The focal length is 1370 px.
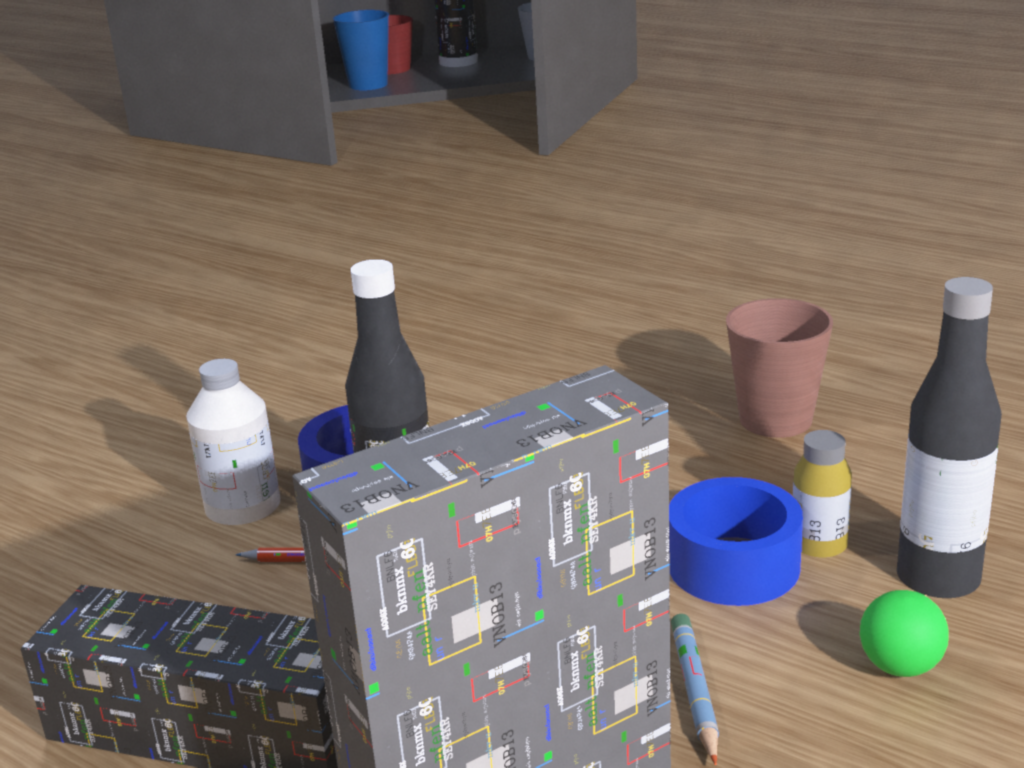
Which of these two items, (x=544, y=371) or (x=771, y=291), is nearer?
(x=544, y=371)

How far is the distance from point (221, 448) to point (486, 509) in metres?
0.46

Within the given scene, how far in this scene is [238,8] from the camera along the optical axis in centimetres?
188.7

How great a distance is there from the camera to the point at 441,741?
2.408 feet

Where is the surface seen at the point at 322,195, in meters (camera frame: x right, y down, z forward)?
(-0.251, -0.250, 1.823)

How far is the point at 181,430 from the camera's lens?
127.4cm

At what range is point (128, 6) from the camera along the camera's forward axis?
6.540 ft

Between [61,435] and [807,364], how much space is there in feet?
2.24

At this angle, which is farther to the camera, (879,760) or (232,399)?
(232,399)

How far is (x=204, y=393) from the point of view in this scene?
43.05 inches

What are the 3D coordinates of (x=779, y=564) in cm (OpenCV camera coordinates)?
(19.2, 12.9, 98.4)

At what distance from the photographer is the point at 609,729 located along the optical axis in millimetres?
806

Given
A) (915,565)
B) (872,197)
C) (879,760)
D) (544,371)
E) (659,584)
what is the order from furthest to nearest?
1. (872,197)
2. (544,371)
3. (915,565)
4. (879,760)
5. (659,584)

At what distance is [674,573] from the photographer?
1.02m

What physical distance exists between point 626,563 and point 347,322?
0.76 m

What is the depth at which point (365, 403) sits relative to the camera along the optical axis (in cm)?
101.3

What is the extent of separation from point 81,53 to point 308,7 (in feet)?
3.18
